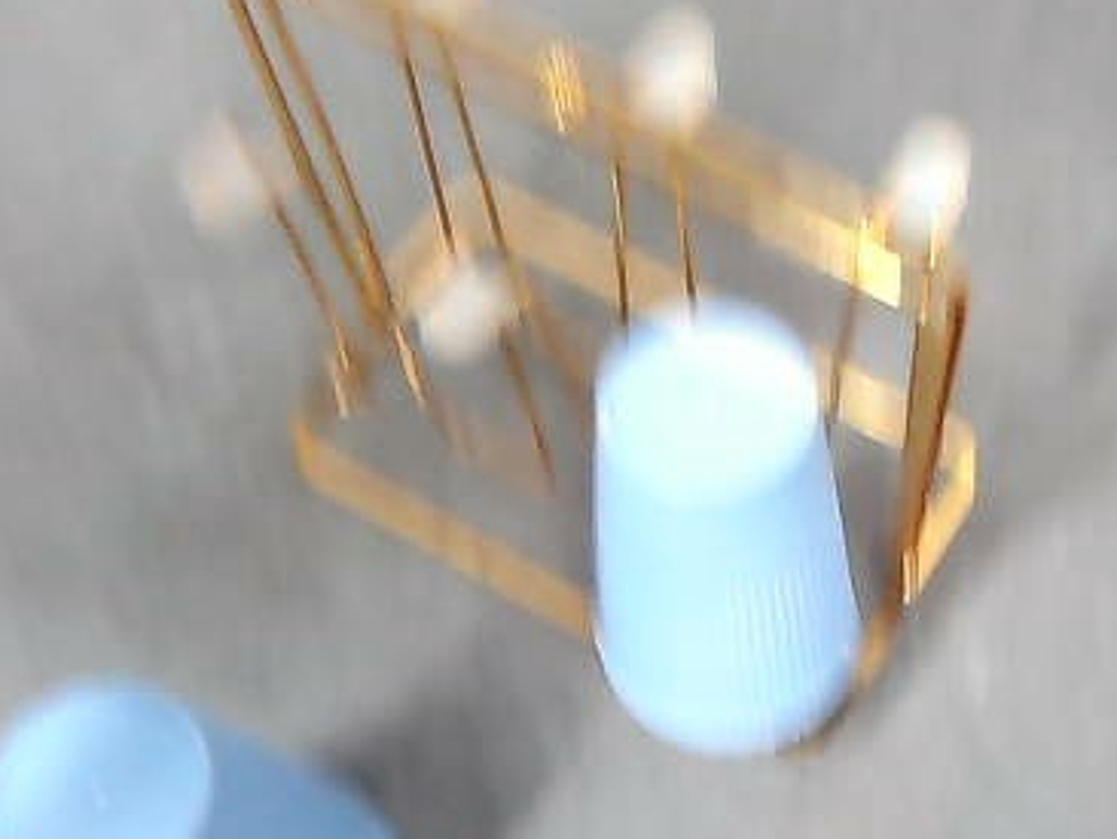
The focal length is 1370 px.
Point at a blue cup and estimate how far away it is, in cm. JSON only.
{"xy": [730, 620], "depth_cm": 37.4}
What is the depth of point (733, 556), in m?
0.356
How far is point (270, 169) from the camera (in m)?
0.565
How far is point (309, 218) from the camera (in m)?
0.557
